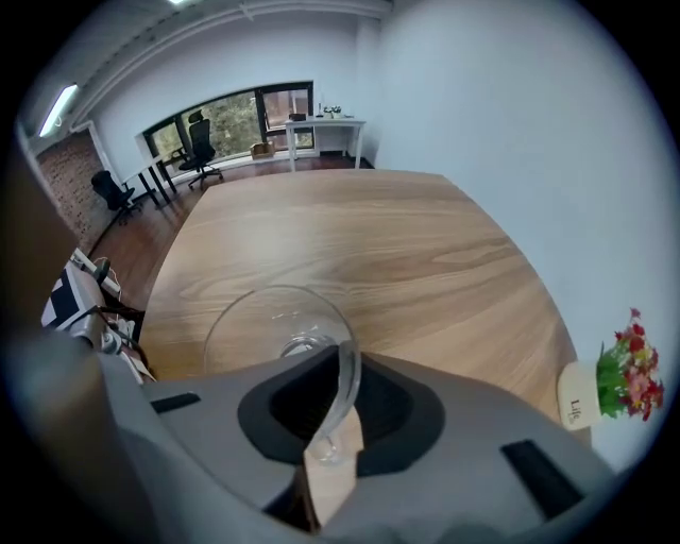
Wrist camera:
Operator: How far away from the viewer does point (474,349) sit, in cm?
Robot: 15.7 centimeters.
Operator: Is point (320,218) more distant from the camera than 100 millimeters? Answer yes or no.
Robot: Yes.
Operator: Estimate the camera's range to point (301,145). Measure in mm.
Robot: 2653 millimeters.
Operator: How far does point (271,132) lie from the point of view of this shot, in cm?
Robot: 229.1 centimeters.
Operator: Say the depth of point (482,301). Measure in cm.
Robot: 19.8 centimeters.
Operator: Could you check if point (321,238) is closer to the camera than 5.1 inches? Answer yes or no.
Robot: No.
